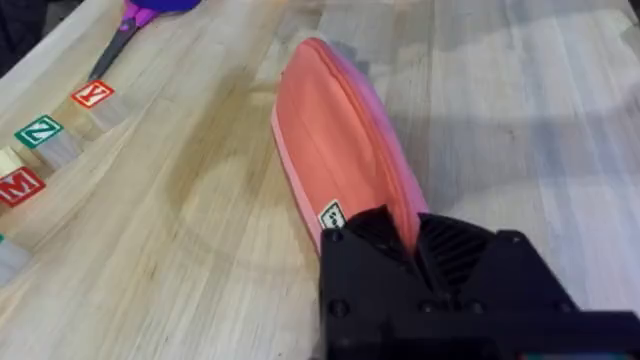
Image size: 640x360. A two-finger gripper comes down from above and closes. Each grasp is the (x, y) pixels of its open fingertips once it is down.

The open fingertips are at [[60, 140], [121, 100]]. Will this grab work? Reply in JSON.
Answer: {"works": false, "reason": "blocked"}

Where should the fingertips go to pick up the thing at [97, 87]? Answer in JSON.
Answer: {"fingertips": [[77, 129], [123, 92]]}

